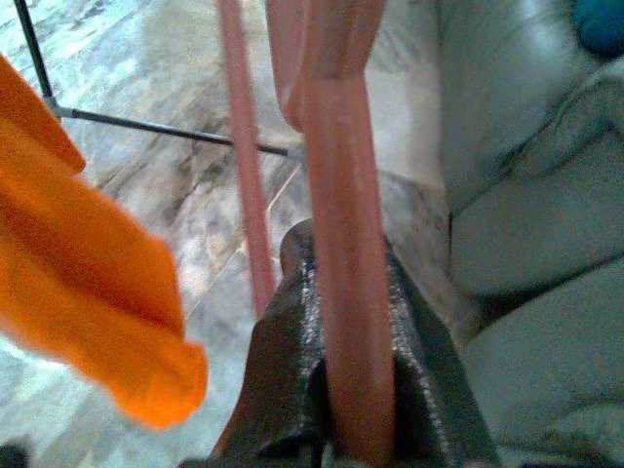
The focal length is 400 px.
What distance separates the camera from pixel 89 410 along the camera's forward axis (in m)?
0.67

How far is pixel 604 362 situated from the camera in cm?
38.7

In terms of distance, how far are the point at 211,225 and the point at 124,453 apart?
428mm

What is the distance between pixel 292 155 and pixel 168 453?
633mm

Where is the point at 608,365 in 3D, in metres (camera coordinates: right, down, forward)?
(0.285, 0.131, 0.380)

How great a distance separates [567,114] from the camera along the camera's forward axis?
47.7cm

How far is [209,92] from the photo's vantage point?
951 millimetres

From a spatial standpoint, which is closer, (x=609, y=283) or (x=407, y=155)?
(x=609, y=283)

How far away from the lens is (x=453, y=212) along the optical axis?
2.622 ft

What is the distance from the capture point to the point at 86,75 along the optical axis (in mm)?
920

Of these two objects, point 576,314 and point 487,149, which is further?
point 487,149

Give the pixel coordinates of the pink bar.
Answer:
[343,292]

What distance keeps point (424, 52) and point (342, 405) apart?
3.994 ft

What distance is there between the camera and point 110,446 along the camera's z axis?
65.4cm

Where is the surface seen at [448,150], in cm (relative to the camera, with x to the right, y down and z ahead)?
(27.7, -15.8, 79.9)

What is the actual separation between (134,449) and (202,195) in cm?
48.3

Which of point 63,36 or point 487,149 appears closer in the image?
point 487,149

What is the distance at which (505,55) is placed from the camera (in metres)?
0.59
